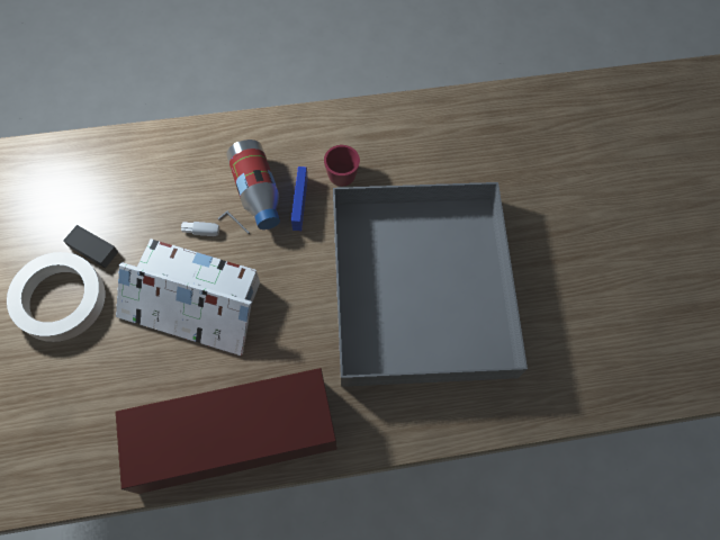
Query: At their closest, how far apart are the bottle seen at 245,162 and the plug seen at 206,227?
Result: Approx. 40 mm.
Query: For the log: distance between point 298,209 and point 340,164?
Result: Approx. 103 mm.
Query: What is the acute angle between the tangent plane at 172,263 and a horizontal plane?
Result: Approx. 0°.
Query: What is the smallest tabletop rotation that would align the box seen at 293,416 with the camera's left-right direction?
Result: Approx. 13°.
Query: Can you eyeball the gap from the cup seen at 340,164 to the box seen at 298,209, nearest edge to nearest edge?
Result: Approx. 24 mm.
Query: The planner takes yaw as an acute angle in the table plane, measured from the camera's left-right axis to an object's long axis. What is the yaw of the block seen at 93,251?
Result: Approx. 30°.
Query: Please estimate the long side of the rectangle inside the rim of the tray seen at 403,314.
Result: Approx. 245 mm.
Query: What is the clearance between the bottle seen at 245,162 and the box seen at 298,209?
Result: Approx. 15 mm.
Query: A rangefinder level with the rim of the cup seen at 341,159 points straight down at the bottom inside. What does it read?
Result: Approx. 34 mm.
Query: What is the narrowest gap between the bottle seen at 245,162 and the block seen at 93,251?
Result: Approx. 170 mm.
